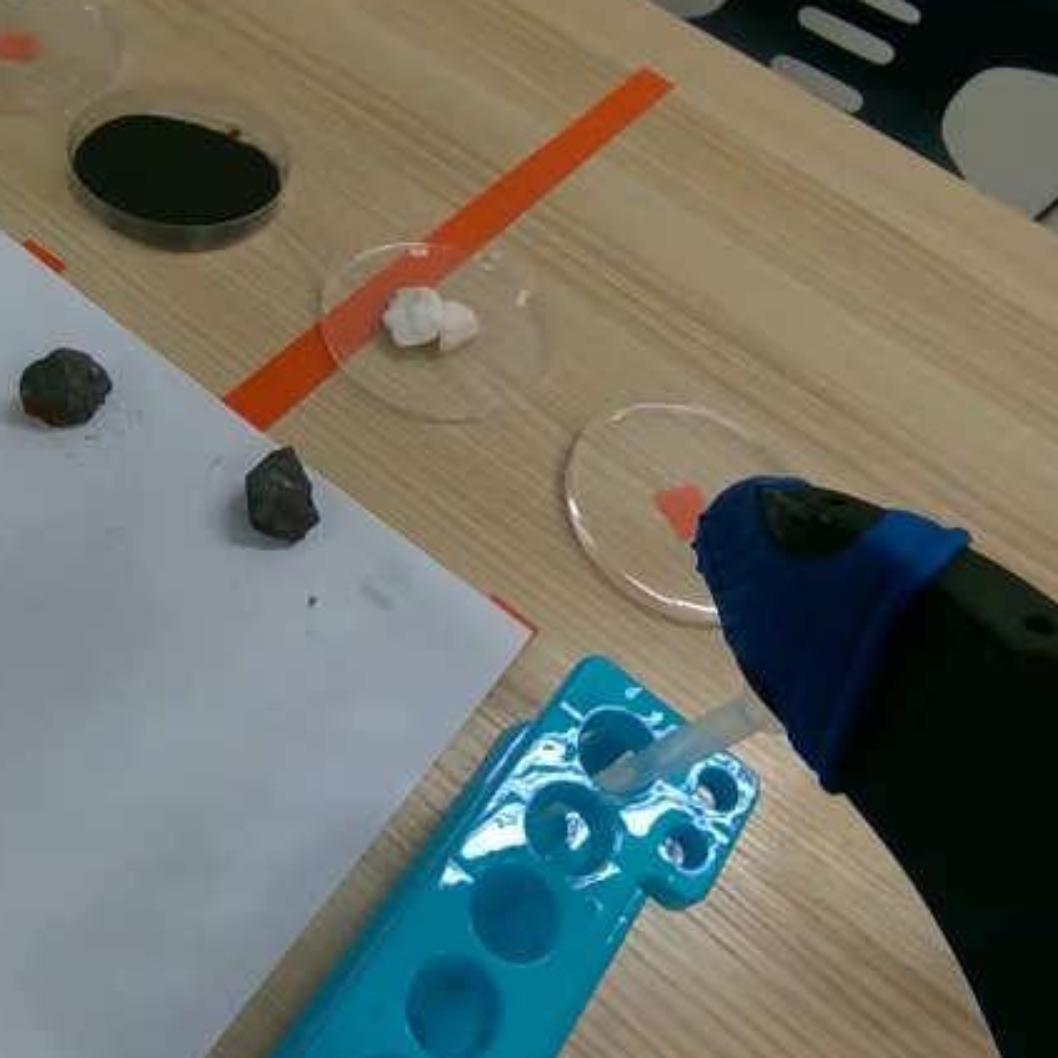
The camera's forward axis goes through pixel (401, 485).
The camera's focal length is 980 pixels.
Roughly where is the small dark grey mineral chunk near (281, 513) relative to the camera, in millimeters? Use x right, y down, z forward for the axes and give x, y, z.
(-37, 9, 301)
